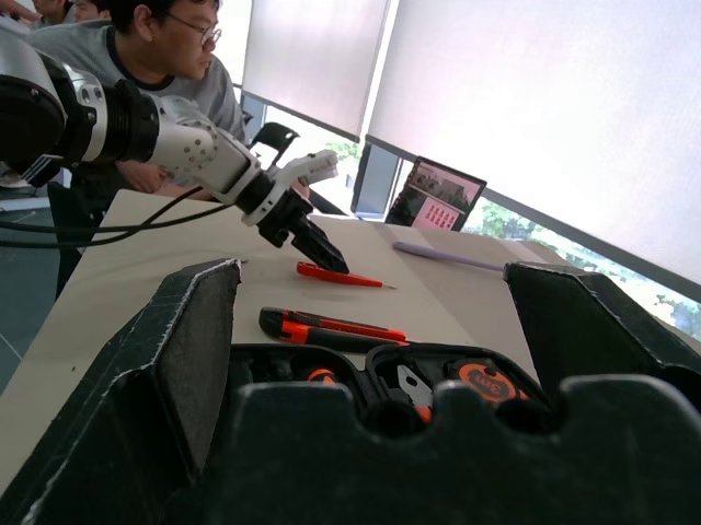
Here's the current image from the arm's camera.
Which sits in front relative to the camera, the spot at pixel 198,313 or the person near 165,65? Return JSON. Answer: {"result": "spot at pixel 198,313"}
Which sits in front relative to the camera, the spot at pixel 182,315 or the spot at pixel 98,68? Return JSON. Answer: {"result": "spot at pixel 182,315"}
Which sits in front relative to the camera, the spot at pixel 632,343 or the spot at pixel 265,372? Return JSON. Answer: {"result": "spot at pixel 632,343"}
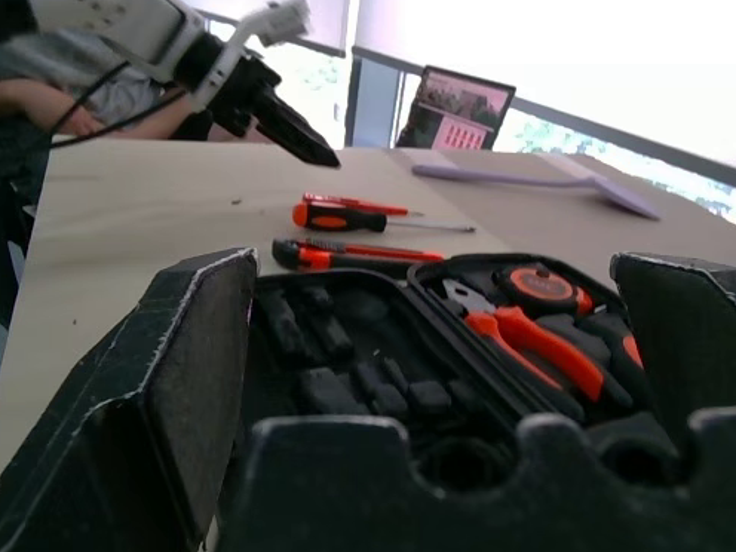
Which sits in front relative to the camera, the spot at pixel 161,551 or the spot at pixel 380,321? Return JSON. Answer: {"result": "spot at pixel 161,551"}
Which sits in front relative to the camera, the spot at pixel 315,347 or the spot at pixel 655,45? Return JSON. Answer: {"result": "spot at pixel 315,347"}
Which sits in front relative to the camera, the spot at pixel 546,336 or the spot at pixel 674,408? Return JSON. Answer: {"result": "spot at pixel 674,408"}
